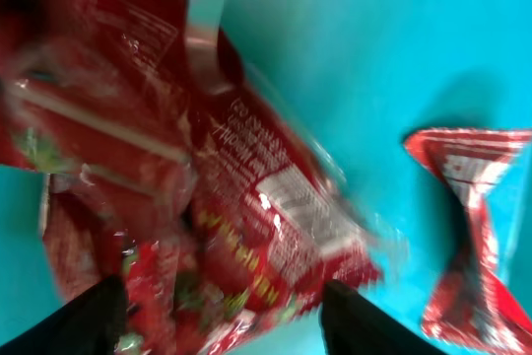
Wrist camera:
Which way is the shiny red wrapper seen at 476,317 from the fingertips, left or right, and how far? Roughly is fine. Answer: The TCP must translate sideways to align with the shiny red wrapper seen at 476,317, by 9 centimetres right.
